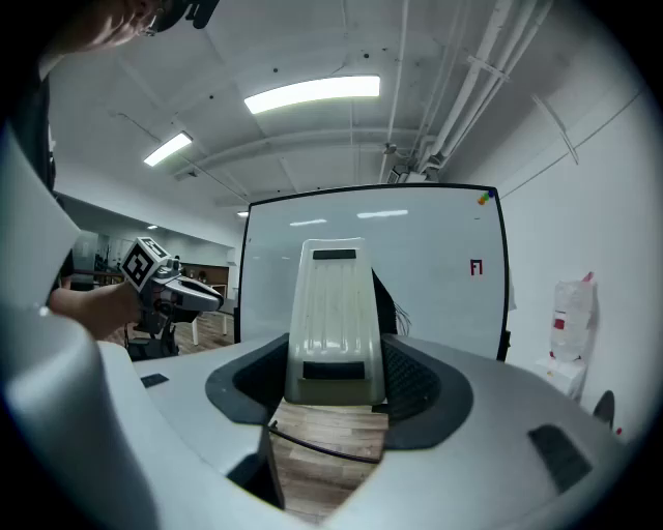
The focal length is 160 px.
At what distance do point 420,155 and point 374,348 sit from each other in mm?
2631

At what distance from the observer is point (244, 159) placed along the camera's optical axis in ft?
8.162

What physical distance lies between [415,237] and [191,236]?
5621 millimetres

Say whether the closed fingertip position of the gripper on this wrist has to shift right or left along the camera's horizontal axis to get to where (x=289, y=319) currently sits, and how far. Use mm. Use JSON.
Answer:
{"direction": "left", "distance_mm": 190}

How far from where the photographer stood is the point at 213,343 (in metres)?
2.499

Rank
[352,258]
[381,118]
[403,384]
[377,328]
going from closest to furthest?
[403,384]
[377,328]
[352,258]
[381,118]

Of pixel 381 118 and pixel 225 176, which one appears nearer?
pixel 381 118

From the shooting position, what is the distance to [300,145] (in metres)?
2.310

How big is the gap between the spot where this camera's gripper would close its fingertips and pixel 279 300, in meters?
0.633

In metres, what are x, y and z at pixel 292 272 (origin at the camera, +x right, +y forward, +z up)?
(-0.182, 0.671, -0.048)

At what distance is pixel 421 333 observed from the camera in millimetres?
491

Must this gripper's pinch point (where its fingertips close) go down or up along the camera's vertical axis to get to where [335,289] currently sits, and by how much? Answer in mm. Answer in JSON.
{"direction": "up", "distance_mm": 35}

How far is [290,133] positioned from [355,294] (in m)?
2.963

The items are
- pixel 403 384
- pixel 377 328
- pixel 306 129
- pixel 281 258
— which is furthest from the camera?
pixel 306 129

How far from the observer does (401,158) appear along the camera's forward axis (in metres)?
2.210

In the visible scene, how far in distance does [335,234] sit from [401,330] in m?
0.447

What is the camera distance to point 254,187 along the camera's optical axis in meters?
3.595

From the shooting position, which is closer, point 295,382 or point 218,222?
point 295,382

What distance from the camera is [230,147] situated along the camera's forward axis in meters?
2.271

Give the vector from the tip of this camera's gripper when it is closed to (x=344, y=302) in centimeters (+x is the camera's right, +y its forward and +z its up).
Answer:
(1.3, -1.0, 2.7)

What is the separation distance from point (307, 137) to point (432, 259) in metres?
2.707

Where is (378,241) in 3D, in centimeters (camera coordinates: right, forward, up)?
(16.7, 57.7, 7.6)

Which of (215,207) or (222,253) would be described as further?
(222,253)

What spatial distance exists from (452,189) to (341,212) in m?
0.465

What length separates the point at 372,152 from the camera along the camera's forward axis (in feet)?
7.784

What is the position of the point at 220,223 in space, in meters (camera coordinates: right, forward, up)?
(-3.578, 4.220, 1.214)

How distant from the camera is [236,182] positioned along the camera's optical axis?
3306 millimetres
